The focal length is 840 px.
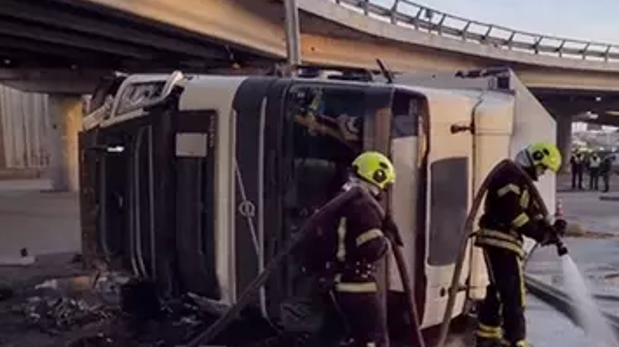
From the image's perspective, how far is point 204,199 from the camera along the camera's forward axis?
20.2ft

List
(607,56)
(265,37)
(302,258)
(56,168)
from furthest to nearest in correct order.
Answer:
1. (607,56)
2. (56,168)
3. (265,37)
4. (302,258)

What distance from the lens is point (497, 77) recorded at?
22.7ft

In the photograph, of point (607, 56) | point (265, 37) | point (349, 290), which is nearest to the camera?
point (349, 290)

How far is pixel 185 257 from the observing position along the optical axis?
635 cm

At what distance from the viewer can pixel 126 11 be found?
49.8 ft

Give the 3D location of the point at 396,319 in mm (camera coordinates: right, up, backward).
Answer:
(623, -1046, -5908)

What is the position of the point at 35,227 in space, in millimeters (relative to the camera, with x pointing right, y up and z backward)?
(-4971, -994, -15531)

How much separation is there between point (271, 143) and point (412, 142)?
3.15ft

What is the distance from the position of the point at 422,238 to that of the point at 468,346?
1.39 meters

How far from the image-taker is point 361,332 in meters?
4.63

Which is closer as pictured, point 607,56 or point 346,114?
point 346,114

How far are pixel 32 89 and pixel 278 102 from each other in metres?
22.2

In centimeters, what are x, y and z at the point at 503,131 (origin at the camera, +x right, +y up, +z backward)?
(147, 32, -632)

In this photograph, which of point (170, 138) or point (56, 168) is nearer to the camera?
point (170, 138)

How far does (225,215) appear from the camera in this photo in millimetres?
5998

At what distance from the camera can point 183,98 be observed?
20.6 ft

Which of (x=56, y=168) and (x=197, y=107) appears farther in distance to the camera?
(x=56, y=168)

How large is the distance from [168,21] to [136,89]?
9.87m

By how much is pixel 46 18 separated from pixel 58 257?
21.1 ft

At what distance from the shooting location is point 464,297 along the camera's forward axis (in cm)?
640

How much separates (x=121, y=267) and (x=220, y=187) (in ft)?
5.82

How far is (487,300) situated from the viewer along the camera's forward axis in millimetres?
6355
